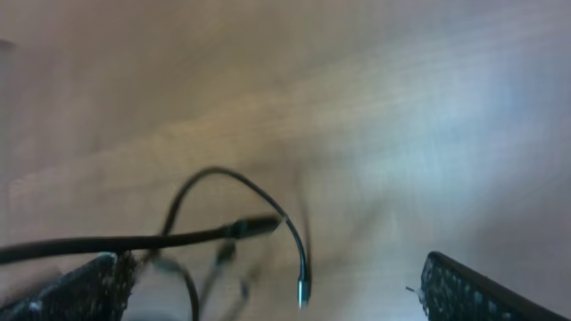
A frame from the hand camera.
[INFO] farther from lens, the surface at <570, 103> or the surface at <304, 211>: surface at <304, 211>
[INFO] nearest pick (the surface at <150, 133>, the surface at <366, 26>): surface at <366, 26>
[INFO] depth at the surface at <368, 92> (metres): 0.252
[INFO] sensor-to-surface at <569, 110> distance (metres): 0.182
